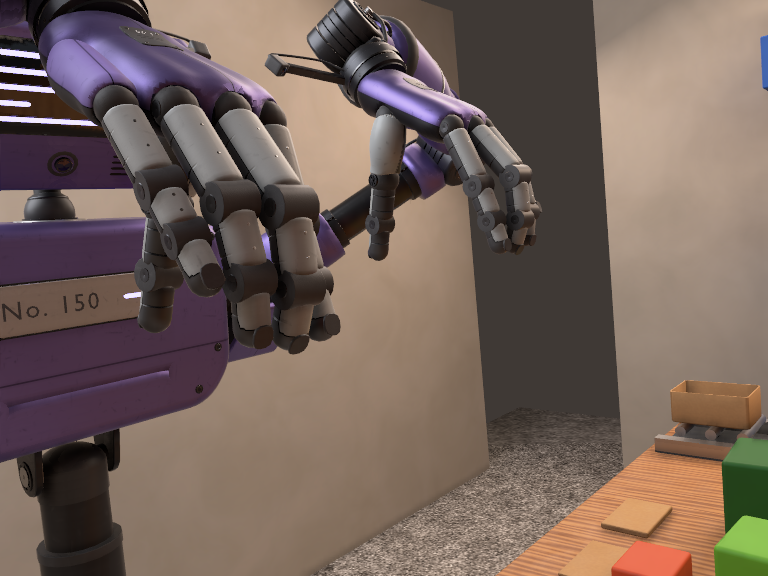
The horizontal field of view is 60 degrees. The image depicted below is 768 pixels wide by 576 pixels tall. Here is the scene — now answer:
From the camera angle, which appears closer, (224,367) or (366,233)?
(224,367)

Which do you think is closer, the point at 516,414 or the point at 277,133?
the point at 277,133

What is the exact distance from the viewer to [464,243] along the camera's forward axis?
11.503ft

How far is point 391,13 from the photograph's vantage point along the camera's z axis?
3.093 metres

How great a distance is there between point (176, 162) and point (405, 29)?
58.5 cm

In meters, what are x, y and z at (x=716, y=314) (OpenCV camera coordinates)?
(1.366, 0.109, 2.730)

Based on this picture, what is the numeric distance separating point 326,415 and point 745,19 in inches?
88.54

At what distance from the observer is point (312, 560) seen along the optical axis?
2662 mm

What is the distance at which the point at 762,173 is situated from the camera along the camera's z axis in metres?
2.562

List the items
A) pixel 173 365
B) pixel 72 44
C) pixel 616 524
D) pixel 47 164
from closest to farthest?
pixel 72 44 → pixel 47 164 → pixel 173 365 → pixel 616 524

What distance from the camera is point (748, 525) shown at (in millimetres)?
984

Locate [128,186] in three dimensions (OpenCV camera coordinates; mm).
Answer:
(-404, -161, 1051)

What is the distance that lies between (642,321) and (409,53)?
2.291 m

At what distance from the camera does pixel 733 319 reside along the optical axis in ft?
8.825

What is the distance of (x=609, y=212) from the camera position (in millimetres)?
2973

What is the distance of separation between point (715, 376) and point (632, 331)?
38.0cm

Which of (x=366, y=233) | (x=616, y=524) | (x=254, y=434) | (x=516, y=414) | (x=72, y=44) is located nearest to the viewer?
(x=72, y=44)

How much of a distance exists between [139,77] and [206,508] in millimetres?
2131

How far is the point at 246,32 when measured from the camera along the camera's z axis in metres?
2.465

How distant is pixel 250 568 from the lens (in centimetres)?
243.4

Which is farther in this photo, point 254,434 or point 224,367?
point 254,434

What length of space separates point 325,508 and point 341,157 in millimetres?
1463

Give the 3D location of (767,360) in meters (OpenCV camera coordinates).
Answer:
(1.515, 0.287, 2.626)
